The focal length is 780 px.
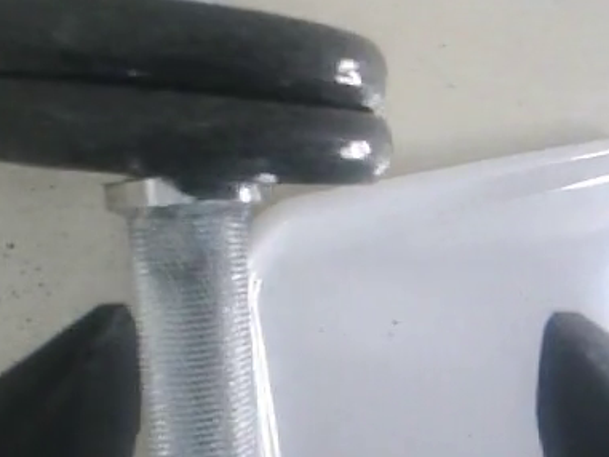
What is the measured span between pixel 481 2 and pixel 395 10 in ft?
0.142

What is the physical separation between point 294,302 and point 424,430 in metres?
0.063

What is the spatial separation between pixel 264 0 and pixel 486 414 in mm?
153

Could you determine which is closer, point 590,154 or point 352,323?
point 352,323

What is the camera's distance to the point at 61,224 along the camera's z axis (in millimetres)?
189

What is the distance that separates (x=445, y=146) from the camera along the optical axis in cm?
26.3

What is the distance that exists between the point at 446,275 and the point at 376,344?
0.121 feet

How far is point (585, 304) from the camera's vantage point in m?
0.299

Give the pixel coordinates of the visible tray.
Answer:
(477, 360)

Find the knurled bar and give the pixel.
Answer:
(189, 376)

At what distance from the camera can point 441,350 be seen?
25.6 centimetres

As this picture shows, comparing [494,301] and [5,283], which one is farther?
[494,301]

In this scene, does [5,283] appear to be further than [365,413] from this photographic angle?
No

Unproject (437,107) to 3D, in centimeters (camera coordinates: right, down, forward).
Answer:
(4.5, -4.1, 26.2)

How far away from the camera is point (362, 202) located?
0.788 ft

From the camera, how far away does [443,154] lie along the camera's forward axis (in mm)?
263

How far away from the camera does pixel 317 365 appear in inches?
8.99

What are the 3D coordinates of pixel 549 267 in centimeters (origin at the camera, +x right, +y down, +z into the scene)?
(9.1, 1.5, 28.9)

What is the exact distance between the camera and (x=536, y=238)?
0.939 feet
